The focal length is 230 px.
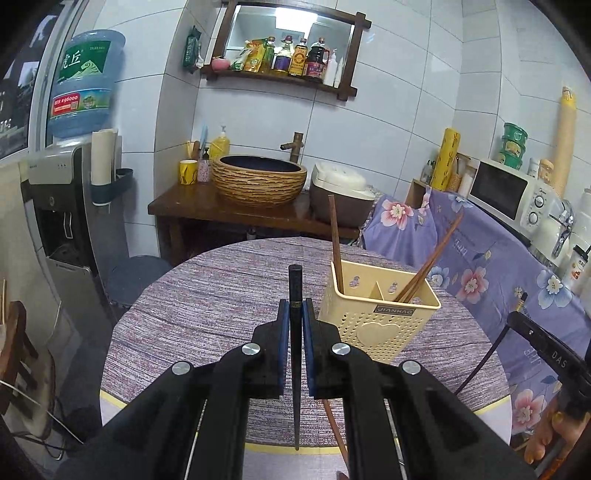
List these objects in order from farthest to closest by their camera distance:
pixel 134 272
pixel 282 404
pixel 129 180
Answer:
pixel 134 272
pixel 129 180
pixel 282 404

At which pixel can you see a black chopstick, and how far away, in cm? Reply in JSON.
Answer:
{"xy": [295, 284], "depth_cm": 11.7}

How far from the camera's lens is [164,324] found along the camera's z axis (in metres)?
0.30

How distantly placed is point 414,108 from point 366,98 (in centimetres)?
31.0

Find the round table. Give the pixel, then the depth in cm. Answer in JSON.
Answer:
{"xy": [207, 303], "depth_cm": 37.2}

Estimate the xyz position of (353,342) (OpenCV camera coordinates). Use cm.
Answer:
(7.3, 12.1, 26.6)

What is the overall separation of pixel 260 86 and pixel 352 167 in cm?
64.8

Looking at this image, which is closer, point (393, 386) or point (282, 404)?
point (393, 386)

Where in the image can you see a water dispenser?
(70, 207)

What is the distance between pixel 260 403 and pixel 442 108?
62.91 inches

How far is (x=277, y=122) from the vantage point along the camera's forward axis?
3.280 feet

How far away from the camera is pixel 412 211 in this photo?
0.81 meters

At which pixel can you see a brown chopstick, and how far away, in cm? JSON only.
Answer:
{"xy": [334, 425], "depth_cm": 22.1}

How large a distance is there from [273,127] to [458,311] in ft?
3.55

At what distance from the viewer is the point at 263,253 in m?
0.54

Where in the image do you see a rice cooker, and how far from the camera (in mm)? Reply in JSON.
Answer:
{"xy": [344, 192], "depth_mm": 710}

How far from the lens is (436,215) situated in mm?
984

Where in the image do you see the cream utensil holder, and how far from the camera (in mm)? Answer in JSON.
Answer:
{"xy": [377, 318], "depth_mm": 239}

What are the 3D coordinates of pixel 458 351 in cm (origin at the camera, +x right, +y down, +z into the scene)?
(34.0, 21.6, 34.4)

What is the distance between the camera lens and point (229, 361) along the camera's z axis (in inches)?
2.66

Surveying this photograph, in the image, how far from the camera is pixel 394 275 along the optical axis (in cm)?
29.0

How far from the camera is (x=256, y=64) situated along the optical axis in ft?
2.50

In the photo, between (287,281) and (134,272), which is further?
(134,272)
